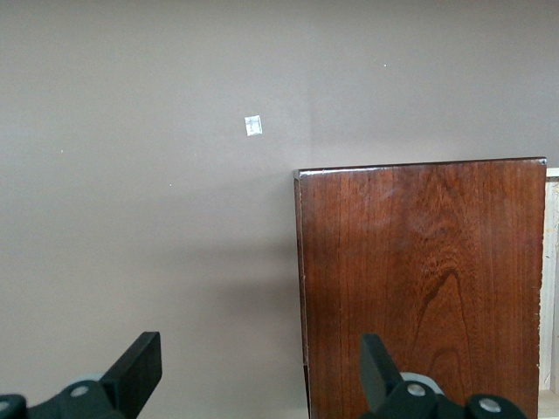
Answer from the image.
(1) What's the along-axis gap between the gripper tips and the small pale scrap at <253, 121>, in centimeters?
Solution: Roughly 39.4 cm.
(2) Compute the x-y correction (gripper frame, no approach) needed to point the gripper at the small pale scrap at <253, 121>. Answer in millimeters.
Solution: Shift 36 mm left and 175 mm up.
